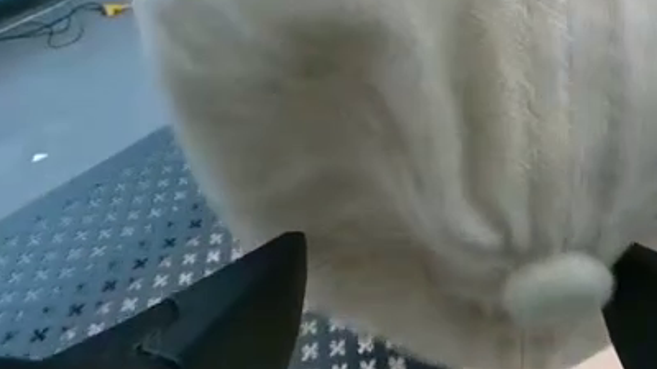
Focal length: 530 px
| the spot at pixel (x=597, y=358)/the spot at pixel (x=71, y=0) closer to camera | the spot at pixel (x=597, y=358) |
| the spot at pixel (x=480, y=205) distance from lens | 3.1 inches |
| distance from camera to the spot at pixel (x=119, y=356) | 2.6 inches |
| the spot at pixel (x=59, y=296) range from camera | 9.8 inches |
